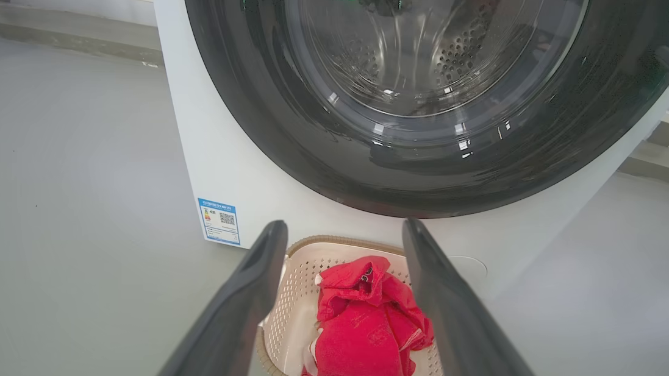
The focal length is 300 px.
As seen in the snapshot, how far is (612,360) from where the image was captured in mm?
561

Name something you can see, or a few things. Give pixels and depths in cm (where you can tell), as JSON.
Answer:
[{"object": "grey floor", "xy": [63, 259], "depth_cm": 55.5}, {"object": "clothes", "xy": [358, 339], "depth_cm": 43.3}, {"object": "washing machine door", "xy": [258, 108]}, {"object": "blue label", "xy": [219, 221], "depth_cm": 58.6}, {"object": "basket", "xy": [295, 309], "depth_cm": 49.1}]

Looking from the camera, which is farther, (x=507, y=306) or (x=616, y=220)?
(x=616, y=220)

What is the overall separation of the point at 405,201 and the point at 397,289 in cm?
14.3

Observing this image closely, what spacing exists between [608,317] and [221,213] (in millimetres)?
919

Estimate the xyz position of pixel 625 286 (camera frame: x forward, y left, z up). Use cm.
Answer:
(73.2, -79.3, -26.7)

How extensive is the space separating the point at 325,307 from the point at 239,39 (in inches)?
15.45

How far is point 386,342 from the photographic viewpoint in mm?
429

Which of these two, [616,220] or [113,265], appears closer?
[113,265]

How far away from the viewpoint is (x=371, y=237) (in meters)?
0.529

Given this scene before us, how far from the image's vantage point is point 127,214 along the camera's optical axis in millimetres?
662

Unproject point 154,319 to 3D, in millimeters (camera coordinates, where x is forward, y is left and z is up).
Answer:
(498, 308, -226)

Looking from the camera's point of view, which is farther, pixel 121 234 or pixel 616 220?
pixel 616 220

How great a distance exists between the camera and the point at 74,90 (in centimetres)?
99.9

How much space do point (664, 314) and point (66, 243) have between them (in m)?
1.417

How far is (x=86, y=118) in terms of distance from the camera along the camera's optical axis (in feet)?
2.942

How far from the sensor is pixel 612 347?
23.09 inches

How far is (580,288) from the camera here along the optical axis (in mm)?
702
